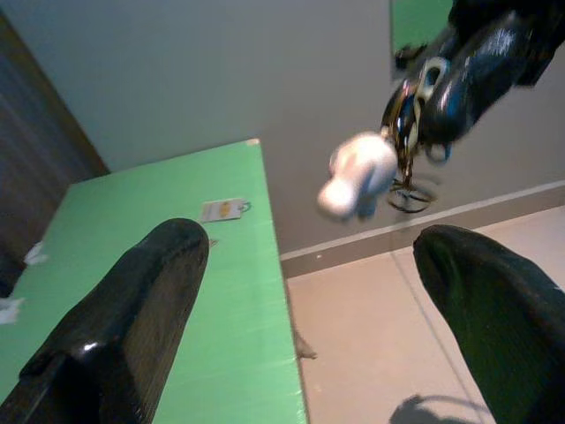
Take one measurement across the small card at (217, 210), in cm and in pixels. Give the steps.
Physical size: about 7.7 cm
Opposite edges: (202, 212), (244, 207)
Size in the image = sqrt((244 - 202)^2 + (212 - 207)^2) = 42 px
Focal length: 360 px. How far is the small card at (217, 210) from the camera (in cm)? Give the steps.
Depth = focal length * physical size / size in the image = 360 * 7.7 / 42 = 66.0 cm
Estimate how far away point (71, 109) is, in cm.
67.4
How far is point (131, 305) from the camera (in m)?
0.06
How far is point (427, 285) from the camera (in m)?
0.10
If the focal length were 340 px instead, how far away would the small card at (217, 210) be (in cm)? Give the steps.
Depth = focal length * physical size / size in the image = 340 * 7.7 / 42 = 62.3 cm
